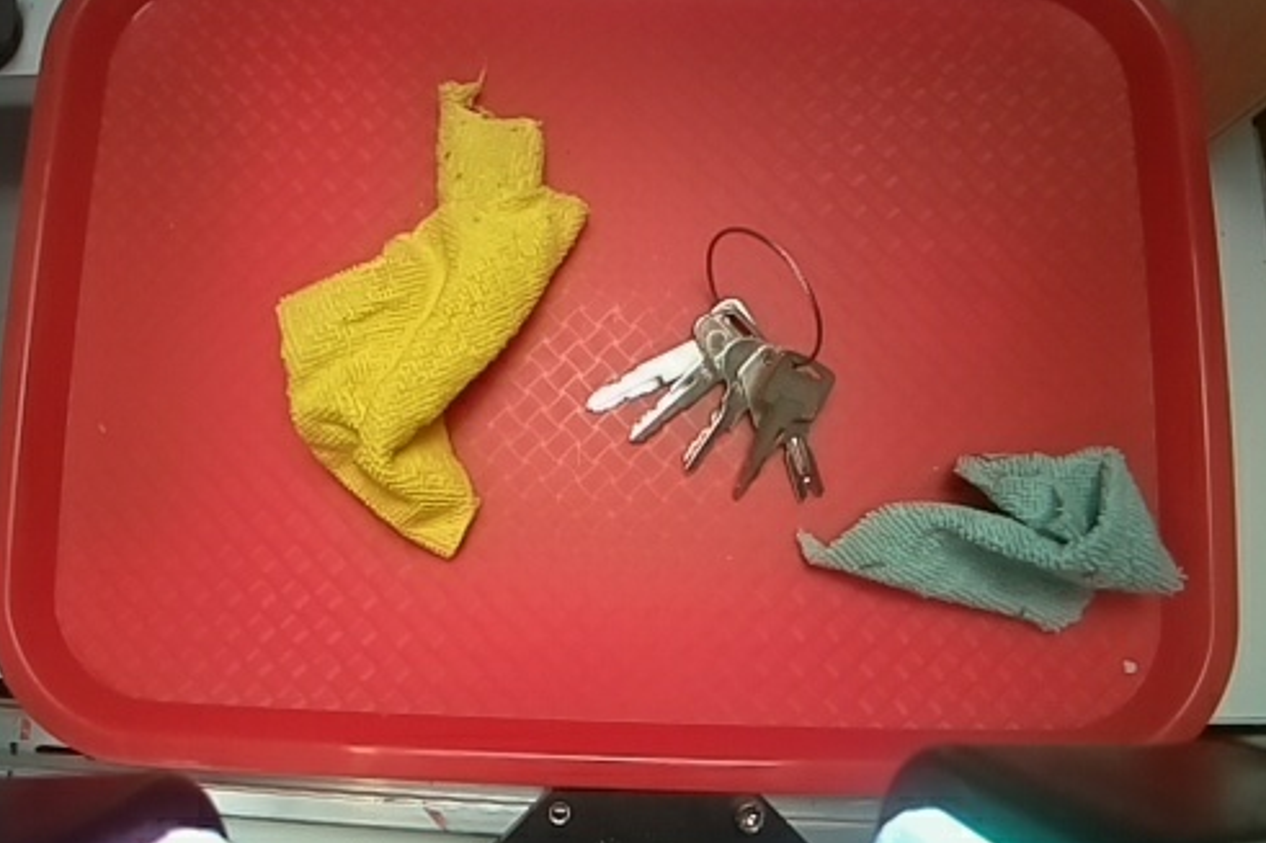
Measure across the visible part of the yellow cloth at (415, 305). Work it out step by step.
Real size ≈ 13.9 cm
Edges: (348, 487), (487, 115)
Size in the image = √((487 - 348)² + (487 - 115)²) = 397 px
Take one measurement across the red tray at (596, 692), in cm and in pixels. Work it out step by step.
Real size ≈ 43.1 cm
Edges: (8, 326), (1222, 363)
Size in the image = √((1222 - 8)² + (363 - 326)²) = 1215 px
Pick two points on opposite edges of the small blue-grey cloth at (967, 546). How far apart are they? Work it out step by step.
Real size ≈ 11.0 cm
Edges: (806, 557), (1158, 534)
Size in the image = √((1158 - 806)² + (557 - 534)²) = 353 px
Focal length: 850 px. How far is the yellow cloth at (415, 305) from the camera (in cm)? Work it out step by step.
Depth = focal length · real size / size in the image = 850 · 13.9 / 397 = 29.8 cm
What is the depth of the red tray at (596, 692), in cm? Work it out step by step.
Depth = focal length · real size / size in the image = 850 · 43.1 / 1215 = 30.2 cm
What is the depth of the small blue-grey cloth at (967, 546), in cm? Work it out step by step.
Depth = focal length · real size / size in the image = 850 · 11.0 / 353 = 26.5 cm
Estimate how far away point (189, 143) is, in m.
0.310
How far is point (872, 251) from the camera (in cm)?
30.3
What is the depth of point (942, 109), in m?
0.307
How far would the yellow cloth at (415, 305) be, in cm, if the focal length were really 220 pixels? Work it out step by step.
Depth = focal length · real size / size in the image = 220 · 13.9 / 397 = 7.7 cm
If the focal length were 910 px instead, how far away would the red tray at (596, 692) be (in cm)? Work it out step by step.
Depth = focal length · real size / size in the image = 910 · 43.1 / 1215 = 32.3 cm
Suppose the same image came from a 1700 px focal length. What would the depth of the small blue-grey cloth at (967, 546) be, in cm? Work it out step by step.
Depth = focal length · real size / size in the image = 1700 · 11.0 / 353 = 53.0 cm
